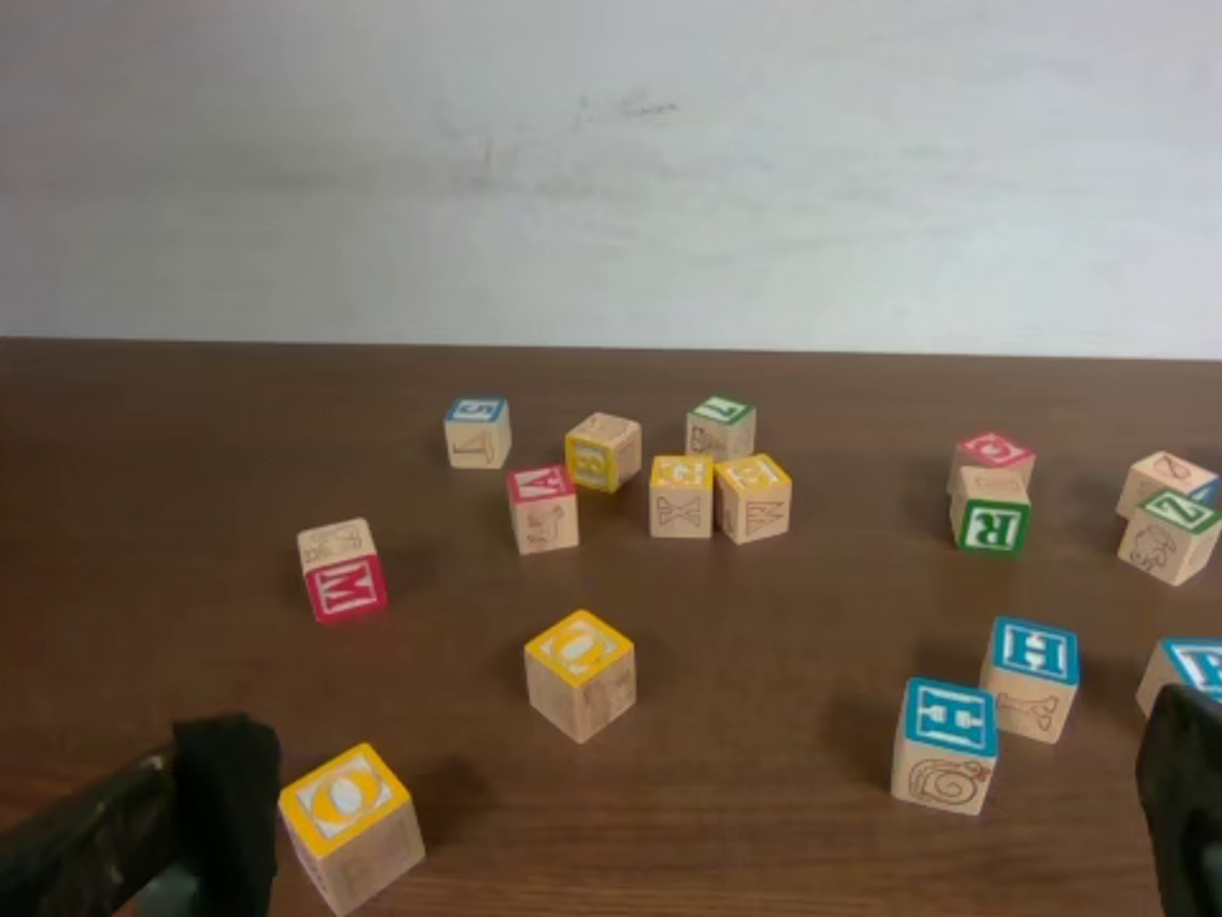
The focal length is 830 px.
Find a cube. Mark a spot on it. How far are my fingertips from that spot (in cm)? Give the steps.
Where the fingertips would meet: pixel (674, 752), depth ≈ 9.5 cm
Cube: pixel (945, 752), depth ≈ 26.9 cm
Ahead = object depth − fingertip depth = 26.9 − 9.5 = 17.4 cm
Right of the fingertips ≈ 8.7 cm
Down from the fingertips ≈ 6.2 cm
Straight-line distance = √(ahead² + right² + down²) = √(17.4² + 8.7² + 6.2²) = 20.4 cm
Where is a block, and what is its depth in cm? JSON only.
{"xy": [344, 806], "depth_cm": 24.8}
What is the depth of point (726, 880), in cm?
26.2
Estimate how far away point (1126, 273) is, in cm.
58.7
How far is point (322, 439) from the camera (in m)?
0.50
